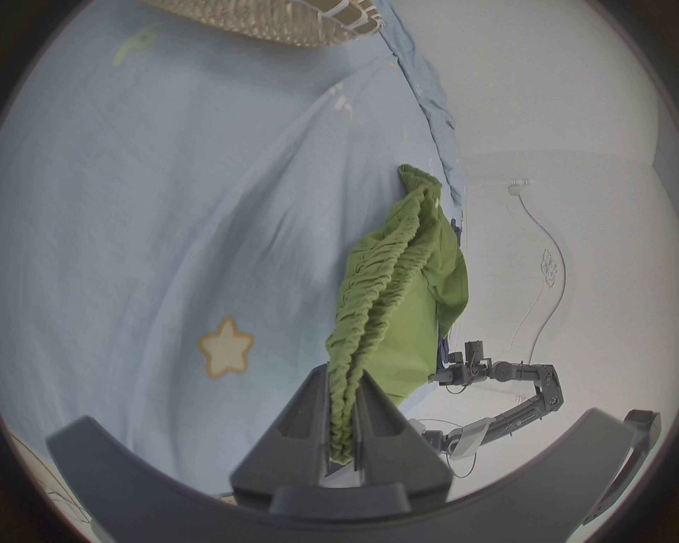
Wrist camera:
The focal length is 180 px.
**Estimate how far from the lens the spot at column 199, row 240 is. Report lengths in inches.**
Around 3.2 inches.

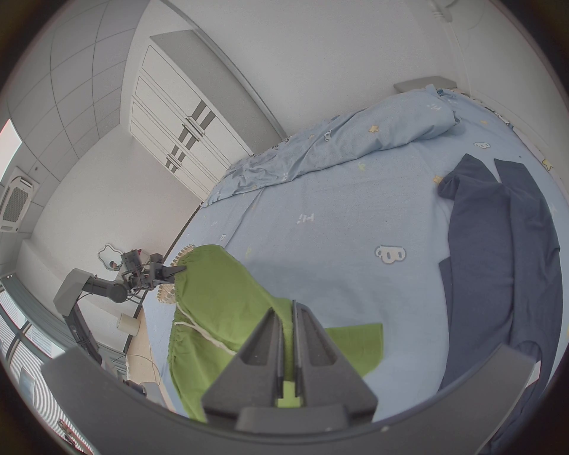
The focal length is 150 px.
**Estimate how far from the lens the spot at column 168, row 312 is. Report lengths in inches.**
Around 20.7 inches.

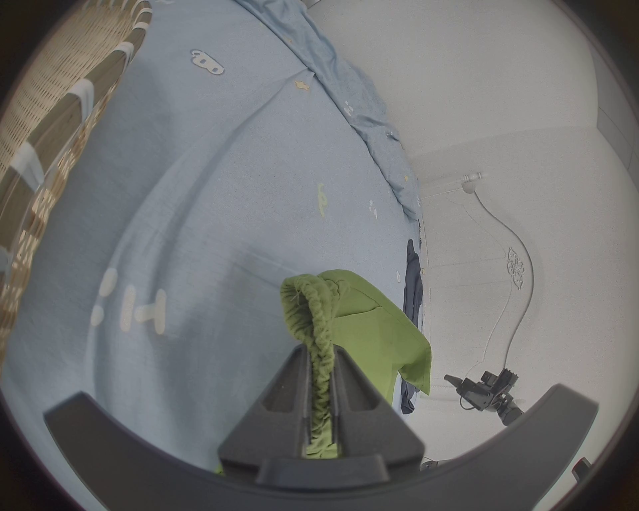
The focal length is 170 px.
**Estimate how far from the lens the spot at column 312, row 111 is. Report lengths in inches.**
Around 9.8 inches.

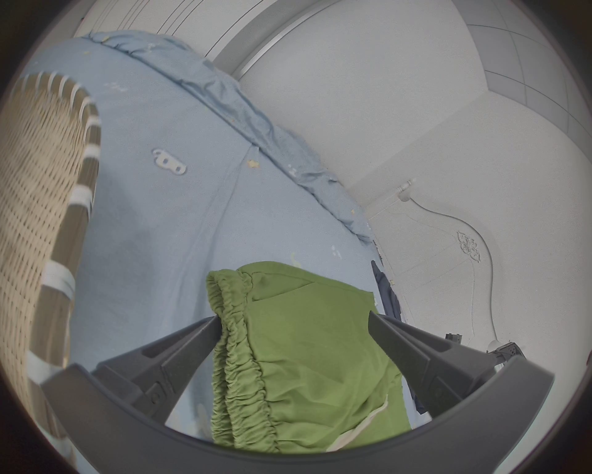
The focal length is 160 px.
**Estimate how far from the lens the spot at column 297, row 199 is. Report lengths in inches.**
Around 16.1 inches.

